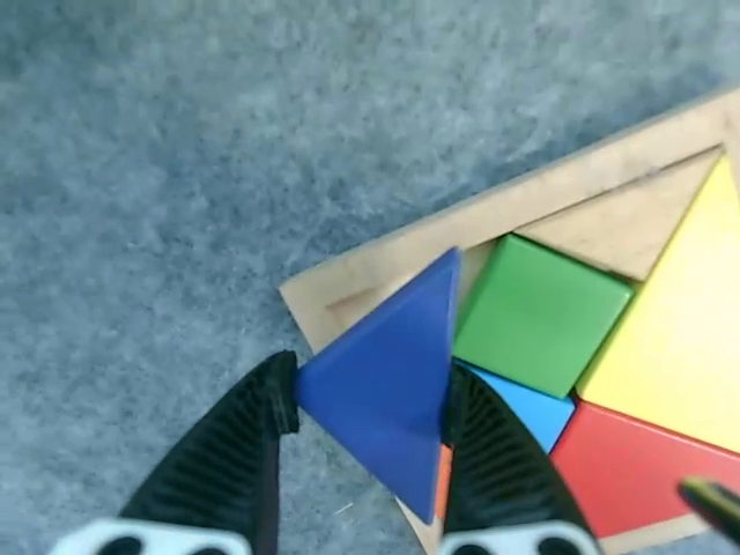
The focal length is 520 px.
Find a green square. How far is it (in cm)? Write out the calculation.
Location: (538, 313)
Edges: (473, 290), (600, 346)
Size in pixels = √((600 - 473)² + (346 - 290)²) = 139 px
Actual size ≈ 3.6 cm
Depth = focal length × actual size / size in pixels = 520 × 3.6 / 139 = 13.5 cm
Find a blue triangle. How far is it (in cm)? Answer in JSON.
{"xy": [387, 375], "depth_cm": 11.1}
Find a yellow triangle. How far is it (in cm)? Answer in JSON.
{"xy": [682, 335], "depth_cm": 13.3}
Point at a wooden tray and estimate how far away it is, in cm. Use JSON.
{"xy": [370, 279], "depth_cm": 13.6}
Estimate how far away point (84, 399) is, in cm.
16.5
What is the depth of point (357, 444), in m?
0.118
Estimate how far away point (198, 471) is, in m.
0.087
